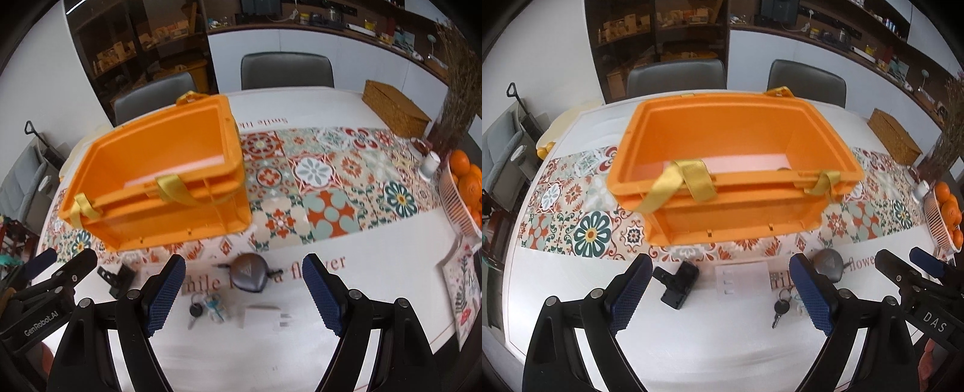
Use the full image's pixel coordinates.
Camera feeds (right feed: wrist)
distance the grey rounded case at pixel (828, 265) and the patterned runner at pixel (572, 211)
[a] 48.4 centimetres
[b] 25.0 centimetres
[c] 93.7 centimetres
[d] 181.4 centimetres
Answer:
[a] 48.4 centimetres
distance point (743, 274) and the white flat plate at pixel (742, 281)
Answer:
0.9 centimetres
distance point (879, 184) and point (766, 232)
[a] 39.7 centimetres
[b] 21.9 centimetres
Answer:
[a] 39.7 centimetres
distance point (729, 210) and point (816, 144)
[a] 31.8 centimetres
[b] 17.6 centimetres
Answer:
[b] 17.6 centimetres
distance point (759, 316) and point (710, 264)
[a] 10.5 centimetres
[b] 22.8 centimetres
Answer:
[a] 10.5 centimetres
